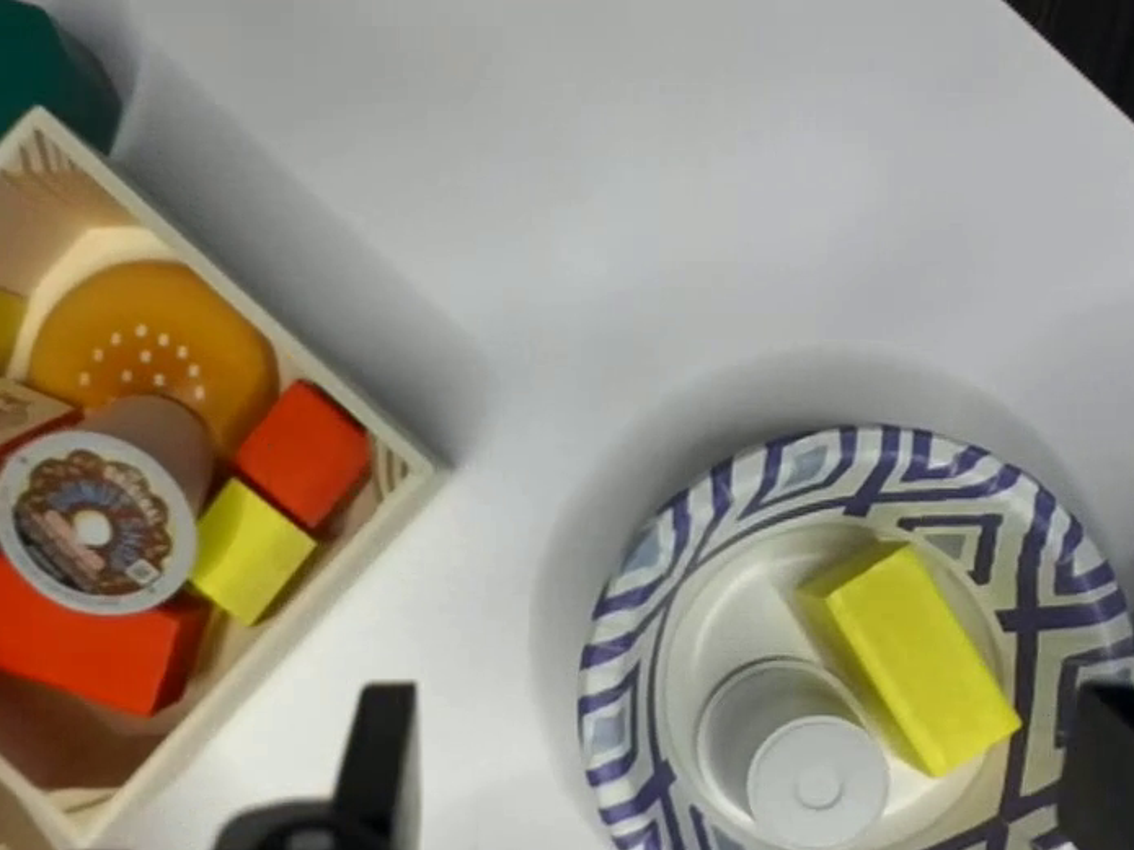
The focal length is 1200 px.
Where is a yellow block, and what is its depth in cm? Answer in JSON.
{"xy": [919, 663], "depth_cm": 32.1}
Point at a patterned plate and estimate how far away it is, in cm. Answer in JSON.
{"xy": [620, 718], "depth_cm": 32.0}
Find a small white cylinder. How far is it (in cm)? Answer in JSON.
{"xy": [818, 785], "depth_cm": 31.1}
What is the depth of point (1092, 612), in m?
0.320
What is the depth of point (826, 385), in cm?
34.8
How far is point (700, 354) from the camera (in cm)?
34.8
